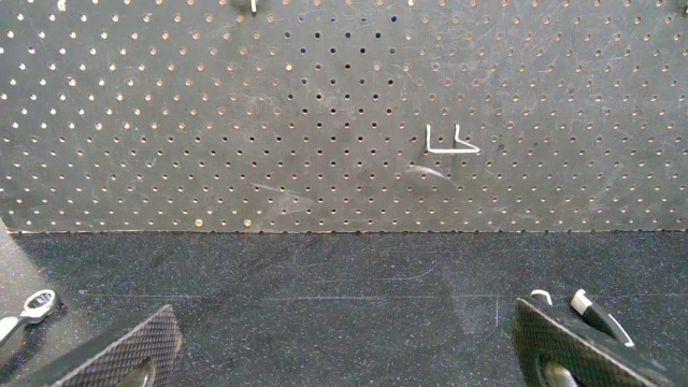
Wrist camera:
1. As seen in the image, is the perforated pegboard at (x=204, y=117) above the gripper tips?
Yes
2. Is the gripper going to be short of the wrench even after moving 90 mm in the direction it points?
Yes
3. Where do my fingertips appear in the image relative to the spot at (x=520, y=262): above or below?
Below
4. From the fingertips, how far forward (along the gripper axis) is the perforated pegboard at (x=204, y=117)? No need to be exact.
About 241 mm
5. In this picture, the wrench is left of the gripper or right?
Left
